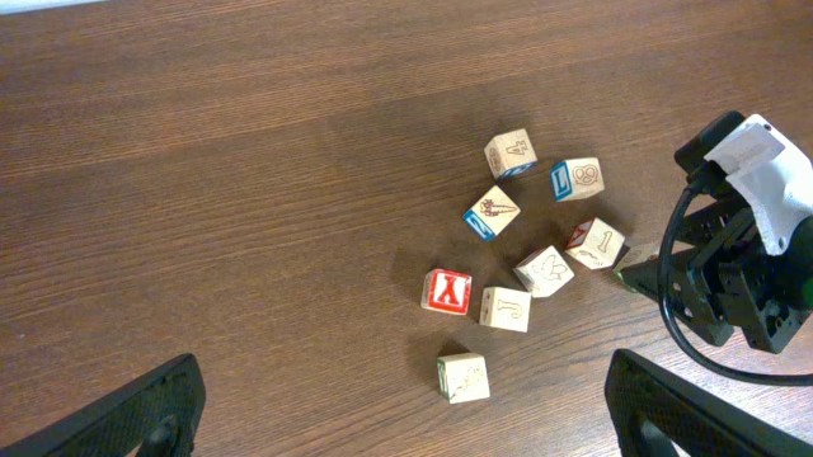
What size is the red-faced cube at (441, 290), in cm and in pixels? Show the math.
True size ~ 3.4 cm
Opposite edges: (424, 288), (468, 294)
Size in pixels = sqrt((468 - 424)**2 + (294 - 288)**2) = 44 px
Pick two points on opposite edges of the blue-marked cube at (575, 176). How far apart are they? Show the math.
True size ~ 3.5 cm
Opposite edges: (571, 159), (581, 198)
Size in pixels = sqrt((581 - 571)**2 + (198 - 159)**2) = 40 px
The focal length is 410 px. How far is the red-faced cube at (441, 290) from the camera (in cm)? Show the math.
Depth = focal length * true size / size in pixels = 410 * 3.4 / 44 = 31.7 cm
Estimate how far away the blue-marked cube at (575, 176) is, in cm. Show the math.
Depth = focal length * true size / size in pixels = 410 * 3.5 / 40 = 35.9 cm
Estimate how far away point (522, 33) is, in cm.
41.0
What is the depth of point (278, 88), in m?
0.362
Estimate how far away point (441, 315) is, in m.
0.341
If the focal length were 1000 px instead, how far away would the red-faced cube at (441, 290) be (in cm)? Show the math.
Depth = focal length * true size / size in pixels = 1000 * 3.4 / 44 = 77.3 cm
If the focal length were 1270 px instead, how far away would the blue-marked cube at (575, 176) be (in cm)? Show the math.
Depth = focal length * true size / size in pixels = 1270 * 3.5 / 40 = 111.1 cm
